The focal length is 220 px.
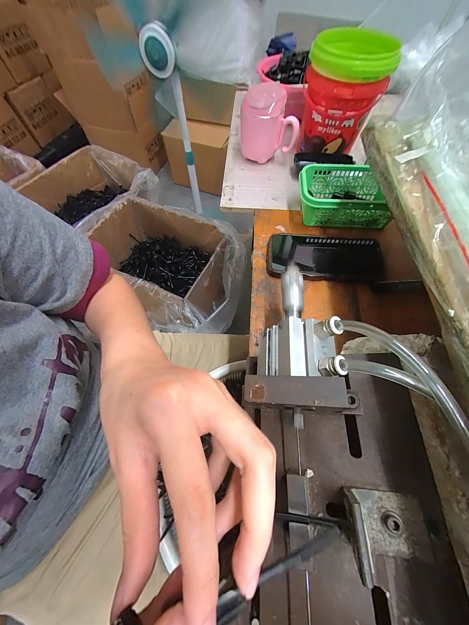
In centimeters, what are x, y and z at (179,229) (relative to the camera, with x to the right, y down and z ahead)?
(-20.8, -31.5, 82.8)

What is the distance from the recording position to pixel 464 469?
17.0 cm

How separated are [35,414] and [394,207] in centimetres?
37.4

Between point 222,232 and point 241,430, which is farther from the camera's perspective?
point 222,232

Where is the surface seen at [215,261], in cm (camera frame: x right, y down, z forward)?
(-6.1, -16.2, 68.9)

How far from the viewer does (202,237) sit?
803 millimetres

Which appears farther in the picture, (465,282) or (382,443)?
(382,443)

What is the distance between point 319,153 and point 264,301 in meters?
0.34

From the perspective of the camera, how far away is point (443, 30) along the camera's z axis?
533mm

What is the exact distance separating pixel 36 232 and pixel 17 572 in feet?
1.26

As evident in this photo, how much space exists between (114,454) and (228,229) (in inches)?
26.57

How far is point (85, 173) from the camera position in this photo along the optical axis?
1.05 m

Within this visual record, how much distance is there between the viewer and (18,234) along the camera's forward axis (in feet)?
0.56

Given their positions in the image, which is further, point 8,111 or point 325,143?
point 8,111

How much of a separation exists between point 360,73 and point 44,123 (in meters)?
2.25

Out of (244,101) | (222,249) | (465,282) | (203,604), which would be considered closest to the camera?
(203,604)

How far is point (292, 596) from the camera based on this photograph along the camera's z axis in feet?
0.51

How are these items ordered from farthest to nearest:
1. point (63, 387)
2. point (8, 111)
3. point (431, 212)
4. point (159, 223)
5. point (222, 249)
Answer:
point (8, 111) > point (159, 223) > point (222, 249) > point (63, 387) > point (431, 212)

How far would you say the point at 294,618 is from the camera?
15.2cm

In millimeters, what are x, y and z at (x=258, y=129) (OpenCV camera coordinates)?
(45, -338, 402)

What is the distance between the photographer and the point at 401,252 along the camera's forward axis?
32.2 centimetres

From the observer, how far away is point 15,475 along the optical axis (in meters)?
0.17
